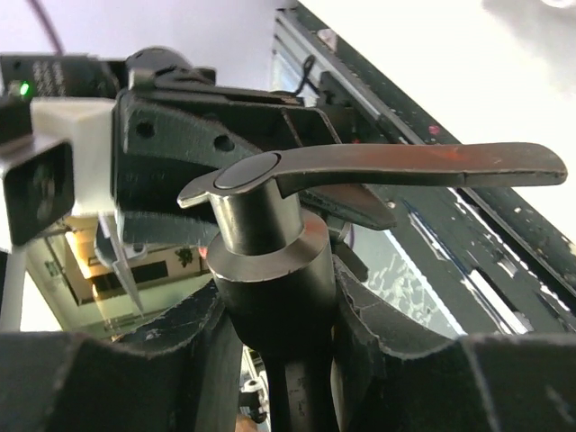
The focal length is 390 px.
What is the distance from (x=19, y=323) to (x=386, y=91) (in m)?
4.922

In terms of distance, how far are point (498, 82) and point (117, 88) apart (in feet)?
0.954

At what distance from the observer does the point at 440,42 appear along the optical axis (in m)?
0.367

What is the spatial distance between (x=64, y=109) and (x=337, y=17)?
449 mm

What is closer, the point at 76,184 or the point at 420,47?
the point at 76,184

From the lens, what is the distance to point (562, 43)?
0.213 m

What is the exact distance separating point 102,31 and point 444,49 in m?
0.528

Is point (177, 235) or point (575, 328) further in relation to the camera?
point (575, 328)

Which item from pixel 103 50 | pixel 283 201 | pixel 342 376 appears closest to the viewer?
pixel 342 376

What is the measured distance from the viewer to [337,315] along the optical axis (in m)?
0.091

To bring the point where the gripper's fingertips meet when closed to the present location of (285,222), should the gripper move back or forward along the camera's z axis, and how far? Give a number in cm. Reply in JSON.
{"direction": "back", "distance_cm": 6.2}

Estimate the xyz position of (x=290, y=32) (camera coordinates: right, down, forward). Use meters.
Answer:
(0.004, -0.316, 0.669)

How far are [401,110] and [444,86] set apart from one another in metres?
0.073

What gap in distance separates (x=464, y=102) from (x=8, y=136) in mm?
347

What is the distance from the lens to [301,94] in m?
0.667

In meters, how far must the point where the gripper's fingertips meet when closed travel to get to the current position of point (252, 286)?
0.065

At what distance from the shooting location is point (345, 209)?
16.9 cm

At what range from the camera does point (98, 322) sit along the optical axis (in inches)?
202.10

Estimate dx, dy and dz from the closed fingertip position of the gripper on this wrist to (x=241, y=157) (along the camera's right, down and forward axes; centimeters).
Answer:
(-1.8, -4.3, 2.2)

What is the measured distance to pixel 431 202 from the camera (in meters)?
0.417

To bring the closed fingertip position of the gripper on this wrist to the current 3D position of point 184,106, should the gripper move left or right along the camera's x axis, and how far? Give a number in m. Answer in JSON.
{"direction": "left", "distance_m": 0.044}

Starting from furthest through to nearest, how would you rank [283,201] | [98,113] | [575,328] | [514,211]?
[514,211], [575,328], [98,113], [283,201]

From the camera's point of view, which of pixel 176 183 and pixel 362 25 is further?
pixel 362 25

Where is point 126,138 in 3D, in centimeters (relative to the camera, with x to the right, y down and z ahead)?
(-6.8, -3.3, 16.4)

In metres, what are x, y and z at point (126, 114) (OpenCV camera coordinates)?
(-0.067, -0.042, 0.160)

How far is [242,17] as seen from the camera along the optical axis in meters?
0.689

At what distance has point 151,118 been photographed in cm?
16.1
